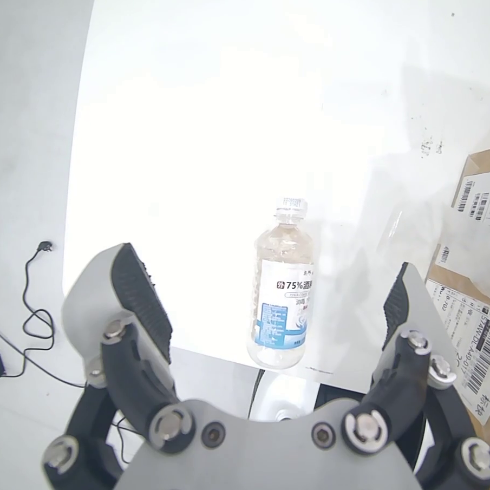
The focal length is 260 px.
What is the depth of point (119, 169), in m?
0.31
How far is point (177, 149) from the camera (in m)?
0.30
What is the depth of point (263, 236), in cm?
27.1
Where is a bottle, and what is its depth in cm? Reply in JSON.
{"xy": [283, 289], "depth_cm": 25.5}
